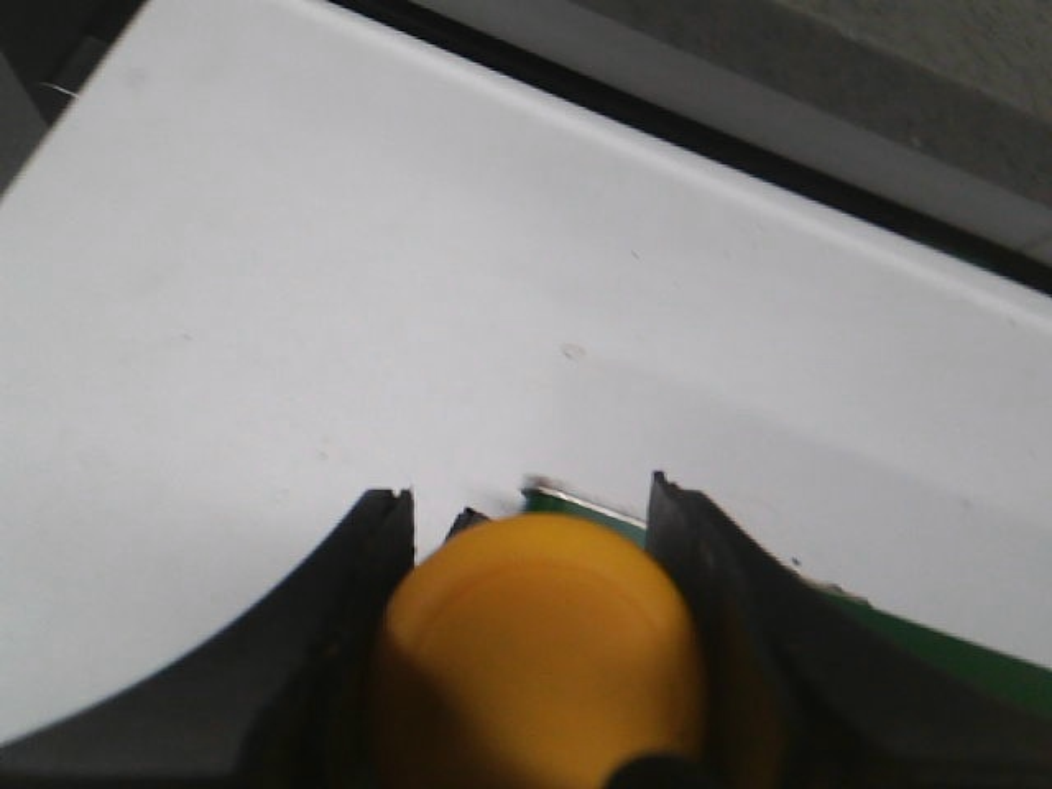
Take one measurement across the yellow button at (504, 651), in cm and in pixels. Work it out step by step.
Actual span ≈ 3.9 cm
Edges: (377, 651), (699, 651)
Span in the image = 699 − 377 = 322 px
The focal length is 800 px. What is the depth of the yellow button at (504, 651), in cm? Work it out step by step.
Depth = focal length × actual span ÷ span in the image = 800 × 3.9 ÷ 322 = 9.7 cm
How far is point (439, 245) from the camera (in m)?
0.337
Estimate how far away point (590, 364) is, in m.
0.332
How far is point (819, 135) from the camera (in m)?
0.347
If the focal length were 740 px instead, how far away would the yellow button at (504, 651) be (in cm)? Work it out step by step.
Depth = focal length × actual span ÷ span in the image = 740 × 3.9 ÷ 322 = 9.0 cm
